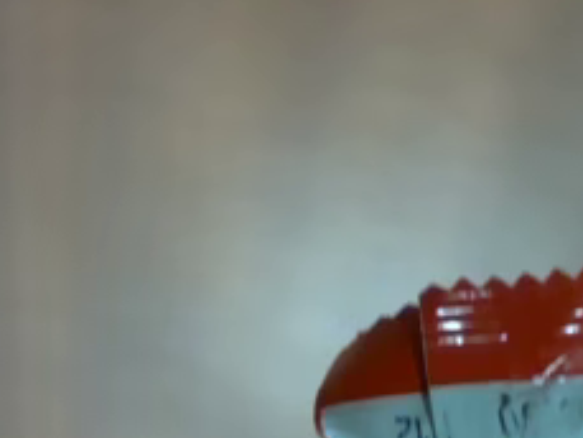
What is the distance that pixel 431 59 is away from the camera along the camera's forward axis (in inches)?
8.49

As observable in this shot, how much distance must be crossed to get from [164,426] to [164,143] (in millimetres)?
113

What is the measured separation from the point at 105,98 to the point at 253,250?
64mm

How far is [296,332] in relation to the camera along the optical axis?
27.4cm

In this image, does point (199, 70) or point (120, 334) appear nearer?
point (199, 70)

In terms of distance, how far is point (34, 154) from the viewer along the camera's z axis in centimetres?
29.2

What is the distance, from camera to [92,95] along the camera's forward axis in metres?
0.272

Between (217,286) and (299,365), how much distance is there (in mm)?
37

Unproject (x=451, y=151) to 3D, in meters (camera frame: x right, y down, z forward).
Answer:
(0.044, -0.019, 0.223)

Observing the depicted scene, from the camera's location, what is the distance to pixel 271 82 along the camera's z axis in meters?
0.241

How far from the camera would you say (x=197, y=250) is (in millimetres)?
278

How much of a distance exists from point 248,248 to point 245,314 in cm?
2.5

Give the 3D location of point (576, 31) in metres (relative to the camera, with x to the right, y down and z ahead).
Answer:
(0.070, -0.046, 0.195)

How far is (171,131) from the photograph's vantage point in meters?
0.263

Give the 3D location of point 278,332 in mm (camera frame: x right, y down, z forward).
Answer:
(-3, 37, 277)

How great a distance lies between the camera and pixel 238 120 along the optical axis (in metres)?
0.251

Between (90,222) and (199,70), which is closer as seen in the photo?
(199,70)

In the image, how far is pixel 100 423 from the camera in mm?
335

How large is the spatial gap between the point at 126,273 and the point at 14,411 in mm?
97

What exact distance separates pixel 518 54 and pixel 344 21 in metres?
0.048
